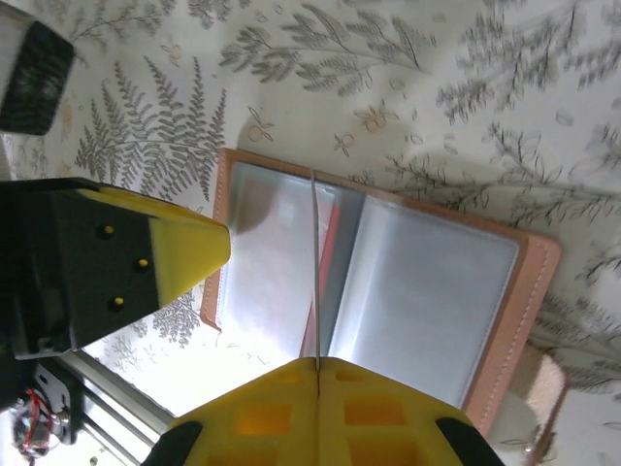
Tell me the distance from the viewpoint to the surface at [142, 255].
Maybe 0.143 m.
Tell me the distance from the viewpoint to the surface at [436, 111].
Maybe 0.148 m.
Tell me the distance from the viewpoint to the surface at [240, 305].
Maybe 0.202 m.
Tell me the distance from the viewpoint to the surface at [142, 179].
Maybe 0.247 m.
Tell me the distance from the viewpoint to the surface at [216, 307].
Maybe 0.217 m.
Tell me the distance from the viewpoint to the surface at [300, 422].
Maybe 0.063 m.
